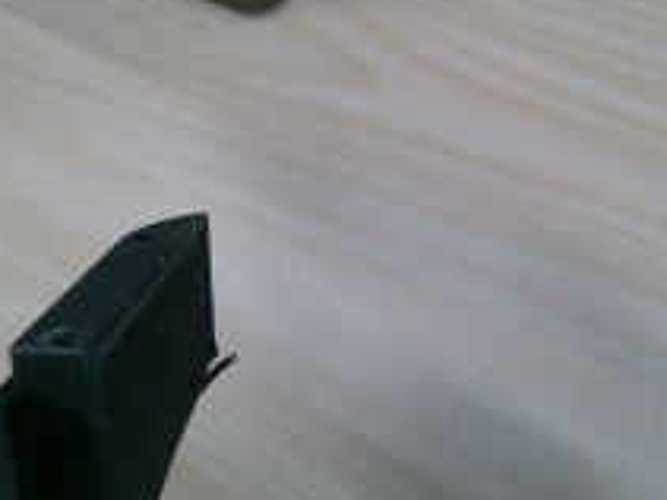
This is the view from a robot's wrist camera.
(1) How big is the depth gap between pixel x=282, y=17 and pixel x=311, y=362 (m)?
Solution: 0.056 m.
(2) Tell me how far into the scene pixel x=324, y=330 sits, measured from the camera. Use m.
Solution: 0.147 m.
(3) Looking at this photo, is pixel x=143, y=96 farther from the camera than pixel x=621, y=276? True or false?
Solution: True.
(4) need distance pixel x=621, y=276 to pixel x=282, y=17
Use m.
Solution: 0.120 m.
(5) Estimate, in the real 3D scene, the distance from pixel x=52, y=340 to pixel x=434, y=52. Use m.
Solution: 0.146 m.
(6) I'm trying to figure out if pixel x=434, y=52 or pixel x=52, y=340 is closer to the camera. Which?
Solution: Pixel x=52, y=340.
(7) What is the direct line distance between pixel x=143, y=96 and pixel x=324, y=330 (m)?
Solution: 0.088 m.
